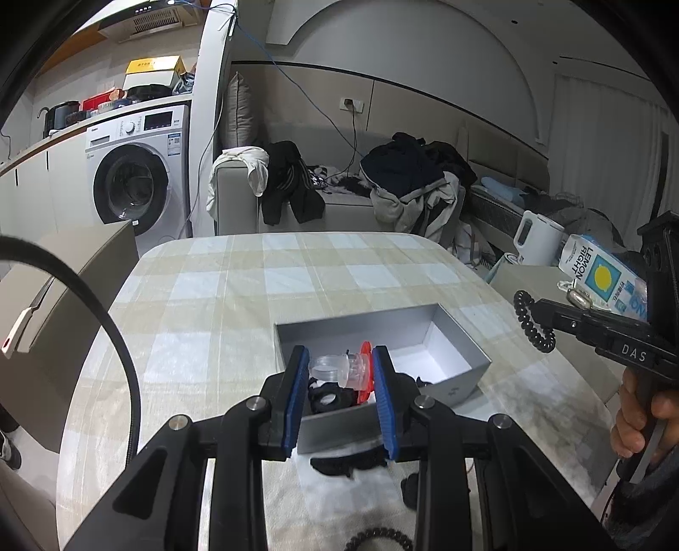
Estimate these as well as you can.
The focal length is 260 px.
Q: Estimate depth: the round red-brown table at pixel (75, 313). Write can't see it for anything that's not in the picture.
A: can't see it
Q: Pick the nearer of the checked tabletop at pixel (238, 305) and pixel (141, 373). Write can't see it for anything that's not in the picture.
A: Pixel (141, 373)
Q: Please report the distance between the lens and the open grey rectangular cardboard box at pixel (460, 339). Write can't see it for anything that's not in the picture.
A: 25.3 cm
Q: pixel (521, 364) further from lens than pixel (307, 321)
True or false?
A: True
